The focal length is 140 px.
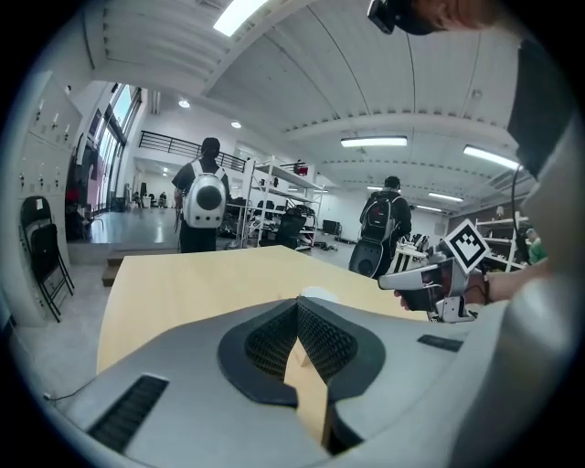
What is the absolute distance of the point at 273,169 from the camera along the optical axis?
2477mm

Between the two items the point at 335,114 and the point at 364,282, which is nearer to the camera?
the point at 364,282

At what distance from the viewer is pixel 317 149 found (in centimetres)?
326.3

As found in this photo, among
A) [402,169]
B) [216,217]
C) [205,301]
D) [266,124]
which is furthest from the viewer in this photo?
[402,169]

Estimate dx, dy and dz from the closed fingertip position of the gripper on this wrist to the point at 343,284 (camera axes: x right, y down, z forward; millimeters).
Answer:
(219, 185, 489)

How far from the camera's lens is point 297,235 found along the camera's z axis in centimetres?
229.6

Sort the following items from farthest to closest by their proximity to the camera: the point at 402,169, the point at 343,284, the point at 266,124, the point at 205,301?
1. the point at 402,169
2. the point at 266,124
3. the point at 343,284
4. the point at 205,301

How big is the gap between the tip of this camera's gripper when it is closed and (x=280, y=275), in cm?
51.5

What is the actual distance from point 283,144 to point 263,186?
1417mm

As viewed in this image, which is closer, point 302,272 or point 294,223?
point 302,272

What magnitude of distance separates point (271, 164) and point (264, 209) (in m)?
0.79

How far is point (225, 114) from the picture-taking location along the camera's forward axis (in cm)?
178.7

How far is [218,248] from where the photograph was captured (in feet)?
7.35

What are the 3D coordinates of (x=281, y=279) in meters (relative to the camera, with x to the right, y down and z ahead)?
(-0.053, 0.196, 0.570)

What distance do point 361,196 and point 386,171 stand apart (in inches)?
61.62

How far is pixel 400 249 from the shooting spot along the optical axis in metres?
2.11

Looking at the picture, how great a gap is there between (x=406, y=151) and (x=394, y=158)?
0.49m

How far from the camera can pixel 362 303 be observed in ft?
1.48

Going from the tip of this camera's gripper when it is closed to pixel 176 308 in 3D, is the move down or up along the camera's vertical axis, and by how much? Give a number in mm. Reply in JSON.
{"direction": "down", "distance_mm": 140}

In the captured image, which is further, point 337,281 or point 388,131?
point 388,131

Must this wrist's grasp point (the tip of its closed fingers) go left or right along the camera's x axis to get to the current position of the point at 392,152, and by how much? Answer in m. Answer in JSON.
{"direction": "right", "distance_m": 2.225}

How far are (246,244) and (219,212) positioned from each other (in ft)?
5.68

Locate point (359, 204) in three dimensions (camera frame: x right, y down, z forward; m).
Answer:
(2.594, -1.167, 5.114)

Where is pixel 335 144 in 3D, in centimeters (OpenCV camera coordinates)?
(95.9, -210.4, 286.1)

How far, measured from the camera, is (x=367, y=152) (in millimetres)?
2817

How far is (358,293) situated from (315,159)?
4161 millimetres

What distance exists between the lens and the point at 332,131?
2115mm
